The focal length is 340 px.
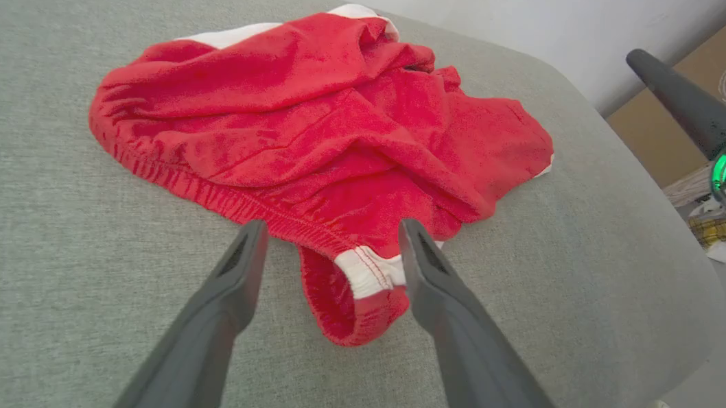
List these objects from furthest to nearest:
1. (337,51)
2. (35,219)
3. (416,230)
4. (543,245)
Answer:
(543,245) → (337,51) → (35,219) → (416,230)

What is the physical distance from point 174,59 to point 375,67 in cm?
14.2

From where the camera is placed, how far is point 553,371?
234 mm

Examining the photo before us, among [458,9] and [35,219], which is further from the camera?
[458,9]

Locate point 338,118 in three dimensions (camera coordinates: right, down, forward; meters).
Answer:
(-0.017, -0.057, 0.221)

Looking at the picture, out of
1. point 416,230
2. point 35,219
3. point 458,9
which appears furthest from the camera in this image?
point 458,9

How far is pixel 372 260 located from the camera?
0.15m

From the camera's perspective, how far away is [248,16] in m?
0.28

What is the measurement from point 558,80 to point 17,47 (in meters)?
0.66

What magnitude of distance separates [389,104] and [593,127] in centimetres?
38.7

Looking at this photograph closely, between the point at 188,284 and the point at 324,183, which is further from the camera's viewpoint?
the point at 324,183

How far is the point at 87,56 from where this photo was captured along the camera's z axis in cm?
18.6

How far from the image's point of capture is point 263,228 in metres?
0.10

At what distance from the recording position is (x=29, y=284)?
133 mm

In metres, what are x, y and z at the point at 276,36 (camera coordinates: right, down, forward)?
(-0.060, -0.115, 0.222)

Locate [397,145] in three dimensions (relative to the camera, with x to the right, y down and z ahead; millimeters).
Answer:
(20, -34, 195)

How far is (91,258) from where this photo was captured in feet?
0.48

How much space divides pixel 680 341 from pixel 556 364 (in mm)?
194

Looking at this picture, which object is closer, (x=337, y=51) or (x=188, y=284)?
(x=188, y=284)

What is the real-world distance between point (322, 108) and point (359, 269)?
0.12 m

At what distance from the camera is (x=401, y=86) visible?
10.69 inches

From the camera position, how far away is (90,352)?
0.445ft

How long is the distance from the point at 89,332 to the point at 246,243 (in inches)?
4.18
